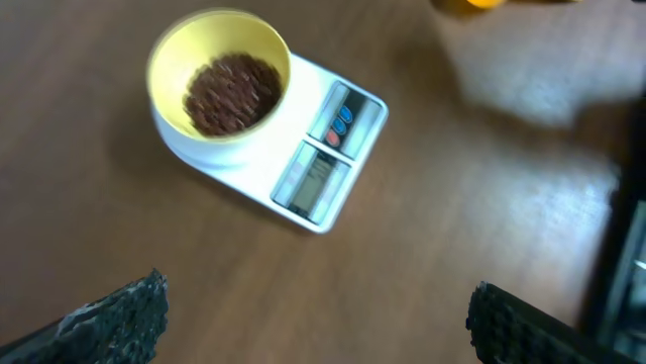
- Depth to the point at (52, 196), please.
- The point at (52, 196) sits about 33cm away.
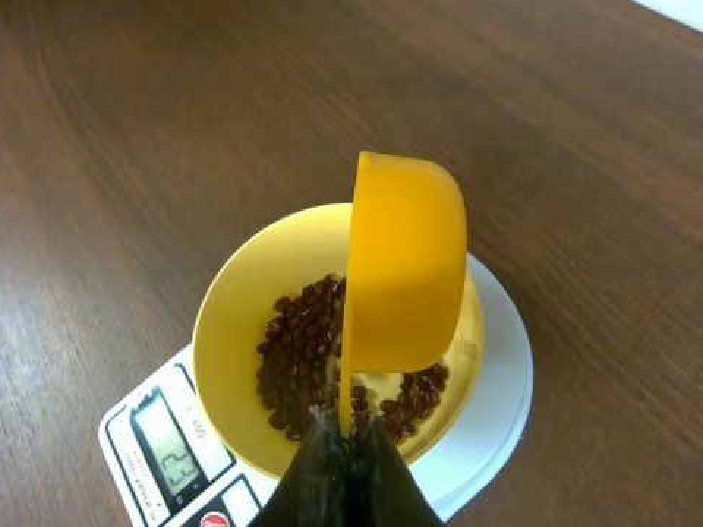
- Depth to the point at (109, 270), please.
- The point at (109, 270) sits about 34cm away.
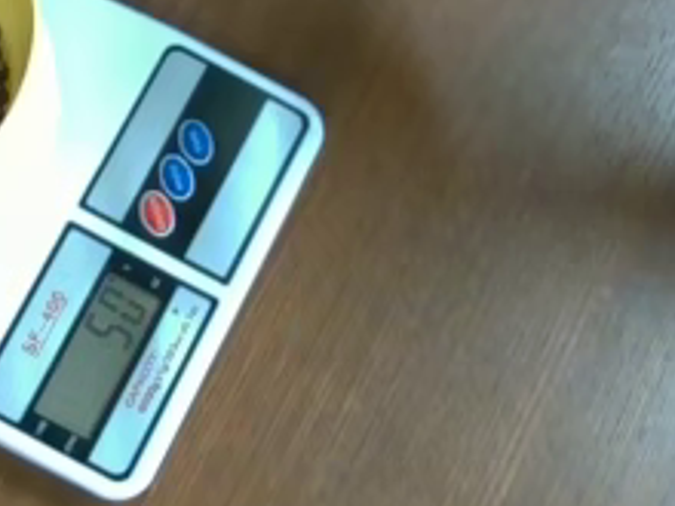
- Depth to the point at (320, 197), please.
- The point at (320, 197) sits about 36cm away.
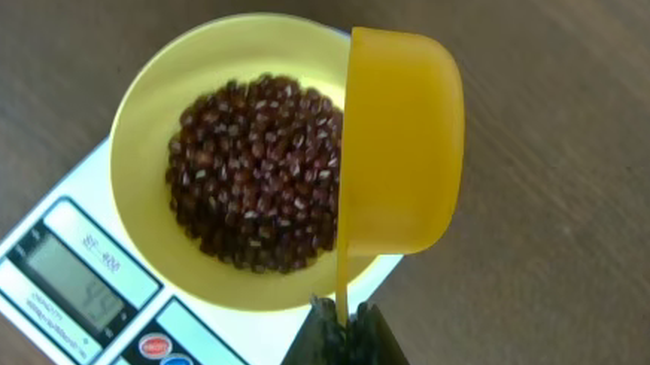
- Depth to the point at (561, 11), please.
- The point at (561, 11) sits about 30cm away.
